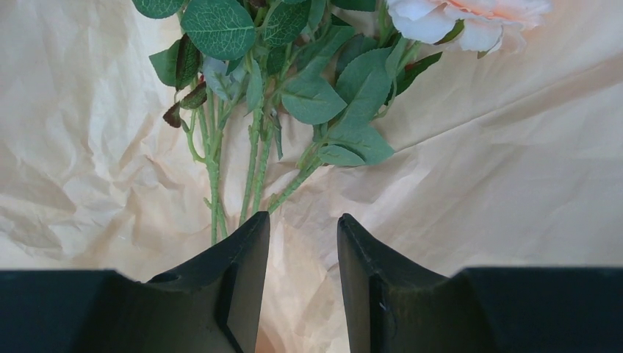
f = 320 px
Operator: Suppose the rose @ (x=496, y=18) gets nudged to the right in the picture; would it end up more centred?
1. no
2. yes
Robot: 1
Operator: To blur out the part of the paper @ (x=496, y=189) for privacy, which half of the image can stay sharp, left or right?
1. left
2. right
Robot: 1
